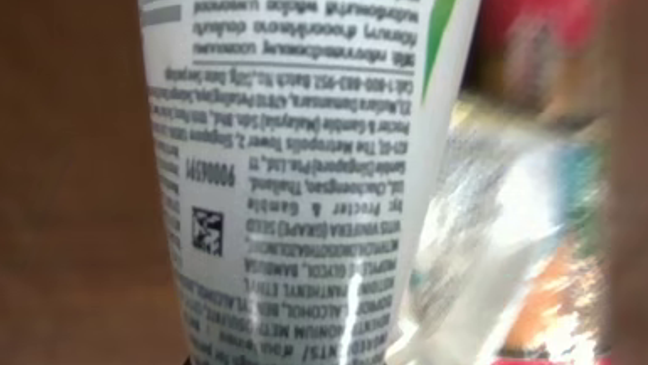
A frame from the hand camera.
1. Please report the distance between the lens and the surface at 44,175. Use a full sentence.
By my estimate, the surface at 44,175 is 30.7 cm from the camera.
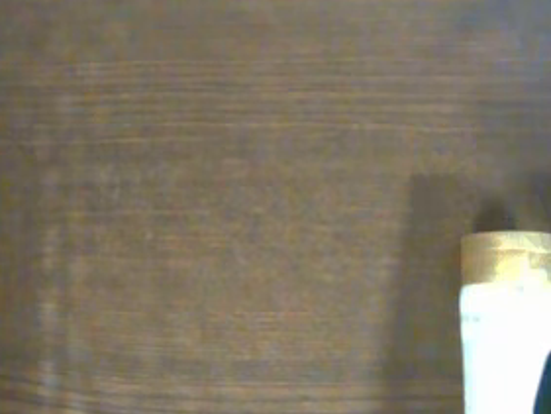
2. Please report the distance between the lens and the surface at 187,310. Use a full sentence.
By my estimate, the surface at 187,310 is 37.9 cm from the camera.
